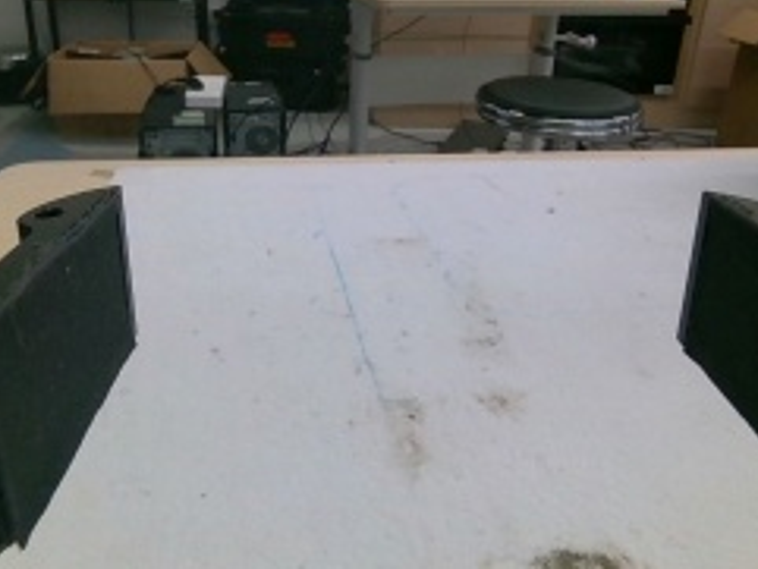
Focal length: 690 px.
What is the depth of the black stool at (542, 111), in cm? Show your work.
Physical span ≈ 29.4 cm
Edge pixels: (479, 111), (640, 111)
Span in the image = 640 − 479 = 161 px
Distance = focal length × physical span ÷ span in the image = 690 × 29.4 ÷ 161 = 126.0 cm
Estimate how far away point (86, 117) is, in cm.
255.5
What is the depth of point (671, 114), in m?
2.88
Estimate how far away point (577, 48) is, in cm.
278.9
